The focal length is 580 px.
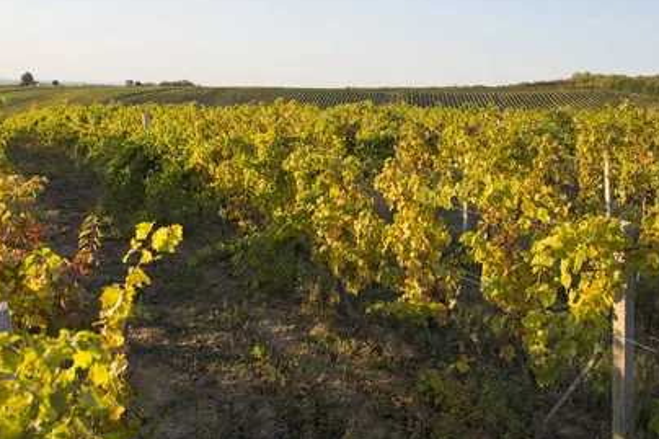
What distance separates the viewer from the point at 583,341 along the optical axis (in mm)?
3967

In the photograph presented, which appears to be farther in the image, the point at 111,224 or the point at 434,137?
the point at 434,137

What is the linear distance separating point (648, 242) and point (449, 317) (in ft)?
9.13

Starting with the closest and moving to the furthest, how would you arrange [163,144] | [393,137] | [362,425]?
[362,425]
[163,144]
[393,137]

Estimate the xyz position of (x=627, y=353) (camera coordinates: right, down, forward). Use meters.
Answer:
(1.85, 0.83, 3.72)

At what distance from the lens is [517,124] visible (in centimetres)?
1336

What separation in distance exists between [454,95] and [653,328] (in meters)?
53.8

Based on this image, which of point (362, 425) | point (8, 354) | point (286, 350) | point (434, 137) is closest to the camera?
point (8, 354)

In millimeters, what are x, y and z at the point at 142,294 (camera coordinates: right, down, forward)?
(-2217, 883, 6955)

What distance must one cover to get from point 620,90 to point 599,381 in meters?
66.1

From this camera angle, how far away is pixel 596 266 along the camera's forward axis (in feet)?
11.6

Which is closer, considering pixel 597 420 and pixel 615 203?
pixel 597 420

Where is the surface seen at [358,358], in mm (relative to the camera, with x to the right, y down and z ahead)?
(251, 1226, 5285)

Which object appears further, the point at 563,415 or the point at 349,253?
the point at 349,253

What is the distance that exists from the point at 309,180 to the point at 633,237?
3.53 m

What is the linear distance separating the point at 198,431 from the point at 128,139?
7447 millimetres

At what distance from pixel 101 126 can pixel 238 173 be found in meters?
8.52

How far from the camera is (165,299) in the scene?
6.78 m

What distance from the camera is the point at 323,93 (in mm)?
57469

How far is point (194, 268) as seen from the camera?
25.1ft

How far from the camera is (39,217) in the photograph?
1003 cm

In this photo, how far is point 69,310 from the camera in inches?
144

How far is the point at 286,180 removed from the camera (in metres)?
7.14
